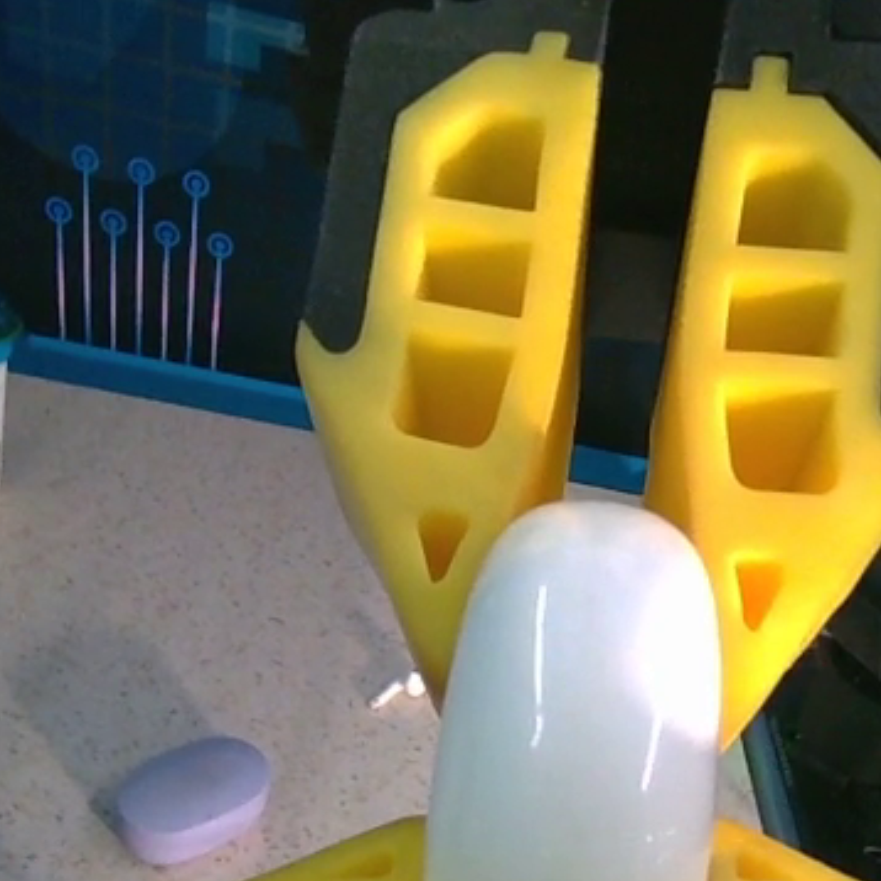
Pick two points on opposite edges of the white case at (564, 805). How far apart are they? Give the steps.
True size ≈ 1.9 cm
Endpoints: (431, 789), (712, 824)
Apparent size = √((712 − 431)² + (824 − 789)²) = 283 px
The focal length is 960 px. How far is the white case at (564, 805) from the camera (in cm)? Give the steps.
Distance from the camera = focal length × true size ÷ apparent size = 960 × 1.9 ÷ 283 = 6.4 cm
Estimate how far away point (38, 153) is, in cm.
63.6
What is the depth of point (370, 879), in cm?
7.4
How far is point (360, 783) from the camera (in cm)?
42.6
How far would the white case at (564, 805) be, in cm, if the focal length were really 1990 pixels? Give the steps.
Distance from the camera = focal length × true size ÷ apparent size = 1990 × 1.9 ÷ 283 = 13.4 cm
